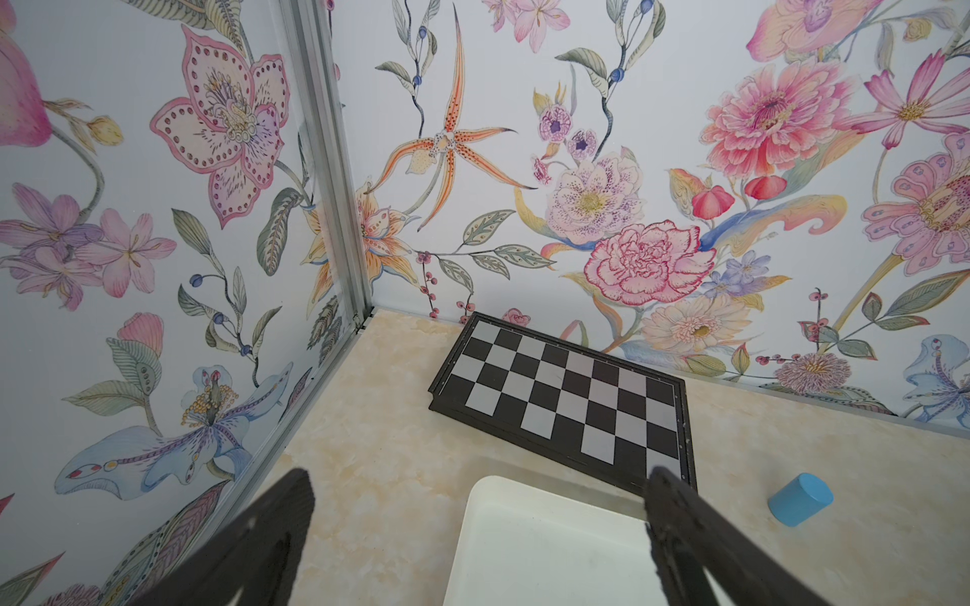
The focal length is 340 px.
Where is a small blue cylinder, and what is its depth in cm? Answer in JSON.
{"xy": [806, 495], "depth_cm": 34.8}
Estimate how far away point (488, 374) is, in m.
0.453
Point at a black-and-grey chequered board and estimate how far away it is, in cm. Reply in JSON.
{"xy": [594, 411], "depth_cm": 42.3}
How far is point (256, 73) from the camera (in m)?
0.341
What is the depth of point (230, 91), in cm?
31.8
